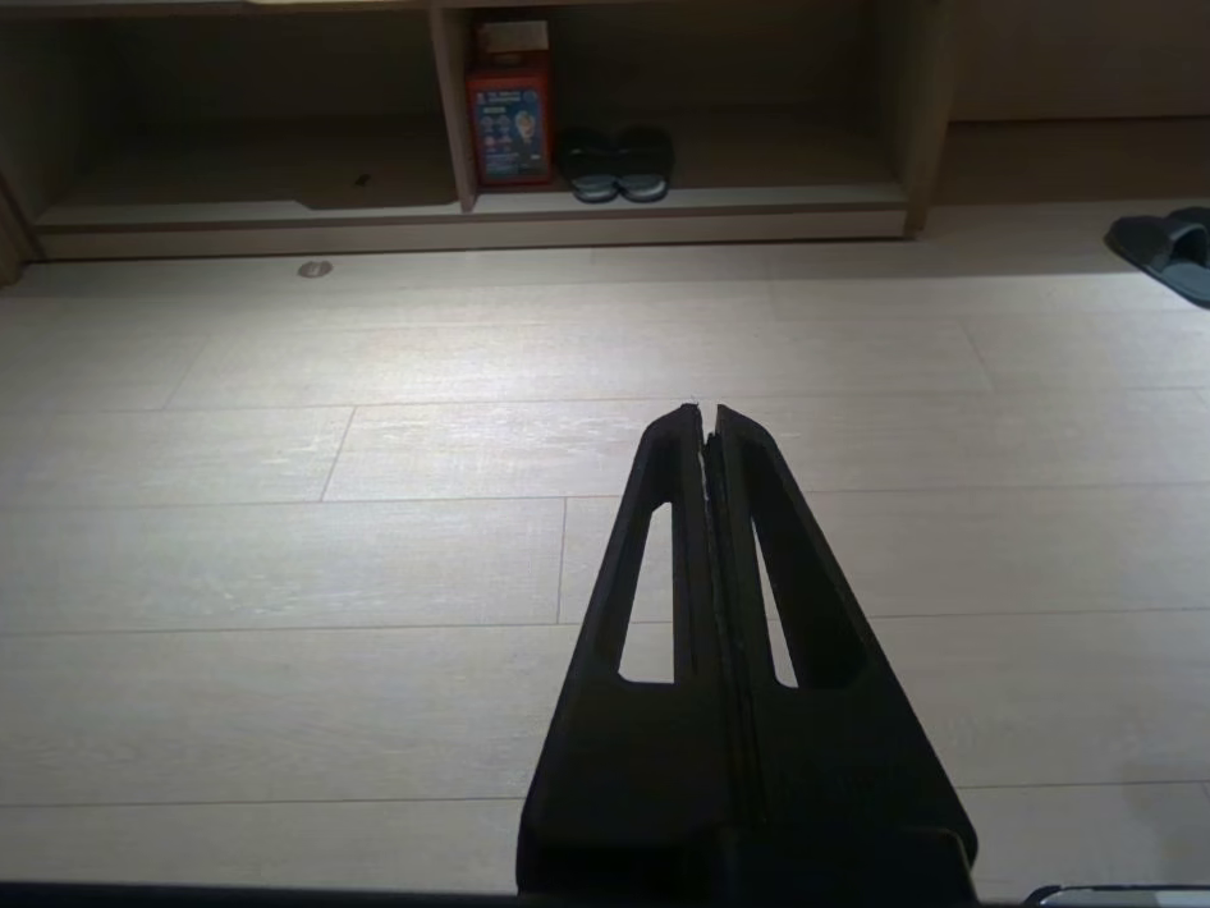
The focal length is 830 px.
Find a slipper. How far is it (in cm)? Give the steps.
Location: (1160, 244)
Edge pixels: (1162, 282), (1198, 226)
Size in the image = sqrt((1198 - 1162)**2 + (282 - 226)**2) = 67 px
Actual size ~ 10.8 cm
Distance from the camera = focal length * actual size / size in the image = 830 * 10.8 / 67 = 133.8 cm
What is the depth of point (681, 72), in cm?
179.3
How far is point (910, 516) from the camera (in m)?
1.025
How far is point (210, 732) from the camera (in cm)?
83.1
